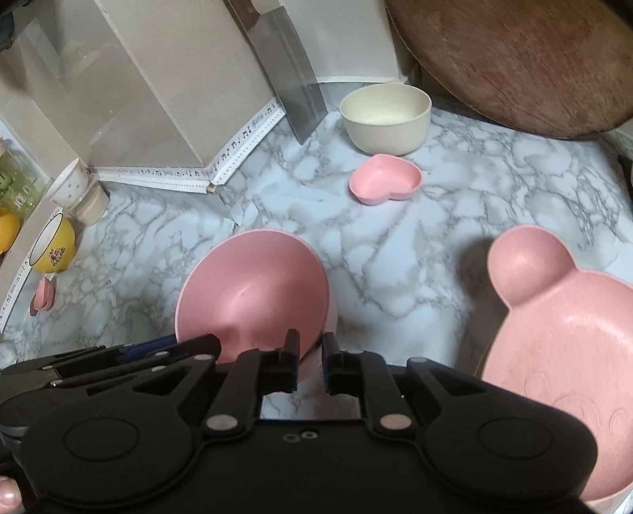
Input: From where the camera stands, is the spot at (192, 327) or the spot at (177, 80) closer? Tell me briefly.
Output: The spot at (192, 327) is in front.
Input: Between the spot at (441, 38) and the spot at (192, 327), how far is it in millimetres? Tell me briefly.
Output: 391 millimeters or so.
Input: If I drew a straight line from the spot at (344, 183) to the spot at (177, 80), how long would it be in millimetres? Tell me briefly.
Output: I get 218 millimeters.
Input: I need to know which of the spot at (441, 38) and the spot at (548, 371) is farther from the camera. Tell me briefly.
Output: I think the spot at (441, 38).
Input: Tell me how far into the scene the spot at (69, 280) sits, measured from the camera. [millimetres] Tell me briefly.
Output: Roughly 427 millimeters from the viewpoint.
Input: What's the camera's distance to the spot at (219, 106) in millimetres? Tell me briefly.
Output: Approximately 284 millimeters.
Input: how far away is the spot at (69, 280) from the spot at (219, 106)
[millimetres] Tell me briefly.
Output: About 440 millimeters, straight-line.
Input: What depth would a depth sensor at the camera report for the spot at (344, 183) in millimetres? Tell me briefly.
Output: Approximately 329 millimeters.
